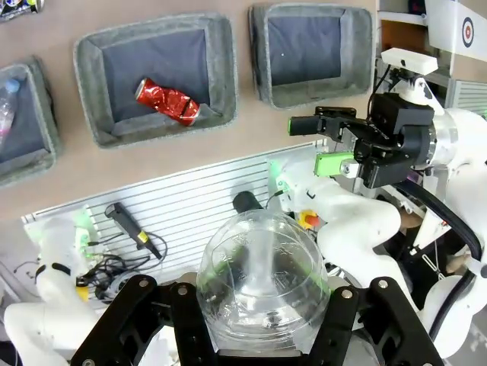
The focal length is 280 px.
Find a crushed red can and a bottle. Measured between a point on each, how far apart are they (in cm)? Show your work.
Crushed red can: pixel (173, 103), depth ≈ 48.8 cm
Bottle: pixel (9, 91), depth ≈ 36.9 cm
Difference in the image plane ≈ 31.2 cm
Depth difference = 48.8 − 36.9 = 11.9 cm
Total distance = √(difference in the image plane² + depth difference²) = √(31.2² + 11.9²) = 33.4 cm
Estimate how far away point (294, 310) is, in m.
0.106
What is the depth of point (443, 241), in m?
1.804
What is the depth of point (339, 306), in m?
0.100
